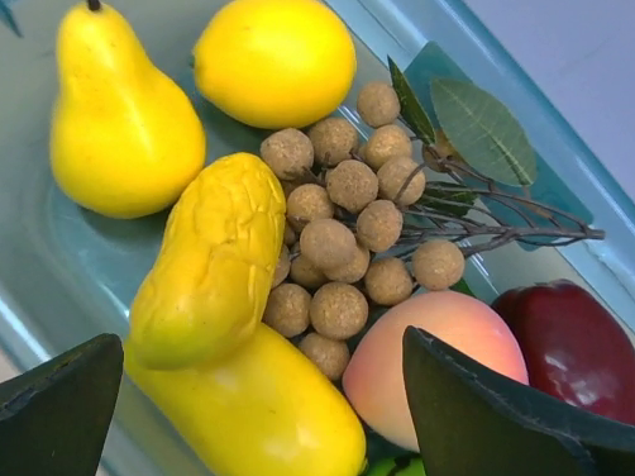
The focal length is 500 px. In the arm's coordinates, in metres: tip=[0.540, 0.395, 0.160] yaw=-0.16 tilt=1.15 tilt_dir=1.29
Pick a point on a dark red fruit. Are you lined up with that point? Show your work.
Dark red fruit: pixel (574, 350)
Where the gripper would land, going straight down: (232, 360)
Error right in the picture ≈ 0.149 m
Error up in the picture ≈ 0.004 m
Picture right, in the arm's axes = (cos(yaw), sin(yaw)) = (cos(-0.16), sin(-0.16)) = (0.987, -0.159)
Picture up, in the arm's axes = (-sin(yaw), cos(yaw)) = (0.159, 0.987)
Move = error right × picture right + error up × picture up = 0.149 × (0.987, -0.159) + 0.004 × (0.159, 0.987) = (0.148, -0.020) m
Target = tip + move = (0.540, 0.395) + (0.148, -0.020) = (0.688, 0.375) m
Distance to move = √(0.148² + (-0.020)²) = 0.149 m
Lined up (within 0.02 m)? 0.149 ≥ 0.02, so no
